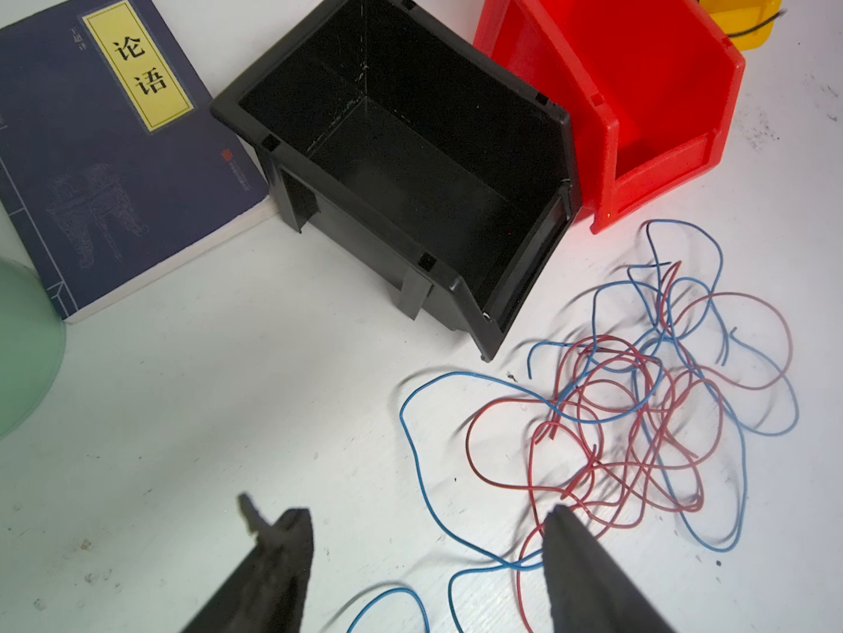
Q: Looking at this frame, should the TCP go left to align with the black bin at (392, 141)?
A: yes
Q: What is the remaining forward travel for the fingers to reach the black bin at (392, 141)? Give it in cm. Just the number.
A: 23.2
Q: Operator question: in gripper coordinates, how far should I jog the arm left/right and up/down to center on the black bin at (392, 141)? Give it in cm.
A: 2.6 to the left, 5.9 up
